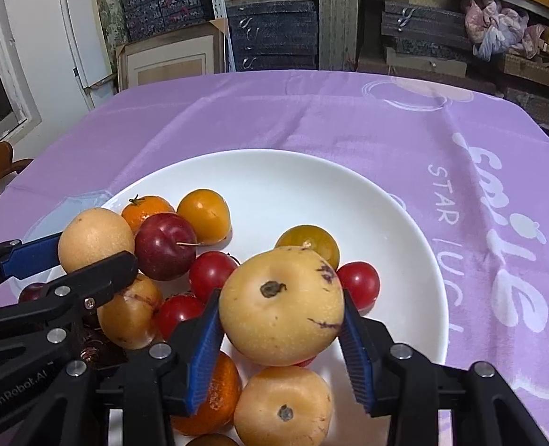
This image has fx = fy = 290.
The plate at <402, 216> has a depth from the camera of 6.7 in.
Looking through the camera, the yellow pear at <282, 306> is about 3.5 in away.
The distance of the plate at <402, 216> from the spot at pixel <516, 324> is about 4.4 in.
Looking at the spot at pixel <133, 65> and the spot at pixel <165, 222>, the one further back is the spot at pixel <133, 65>.
